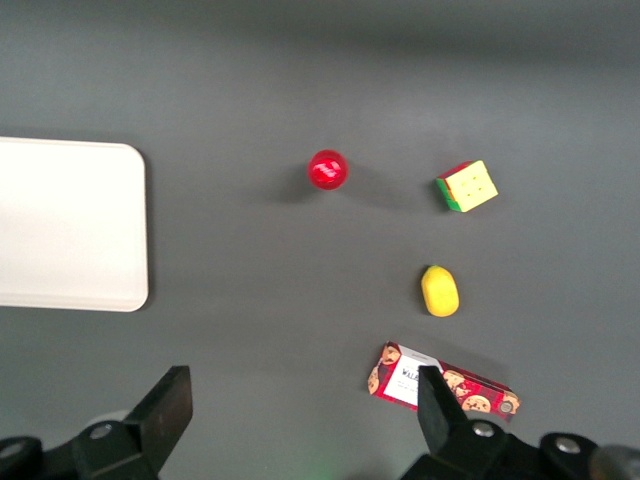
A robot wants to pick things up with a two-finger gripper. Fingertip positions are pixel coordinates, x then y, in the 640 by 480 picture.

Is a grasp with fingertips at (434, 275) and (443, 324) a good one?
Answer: No

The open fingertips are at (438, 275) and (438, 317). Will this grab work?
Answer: No

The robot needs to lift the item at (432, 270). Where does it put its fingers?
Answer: [[416, 294], [457, 284]]

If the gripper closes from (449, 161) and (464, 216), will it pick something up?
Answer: Yes

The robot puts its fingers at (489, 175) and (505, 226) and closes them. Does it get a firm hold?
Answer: No

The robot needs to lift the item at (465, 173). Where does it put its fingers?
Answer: [[455, 215], [465, 156]]

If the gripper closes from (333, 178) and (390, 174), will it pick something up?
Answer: No

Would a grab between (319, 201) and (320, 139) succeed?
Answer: Yes

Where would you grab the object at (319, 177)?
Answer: [[317, 144], [339, 195]]

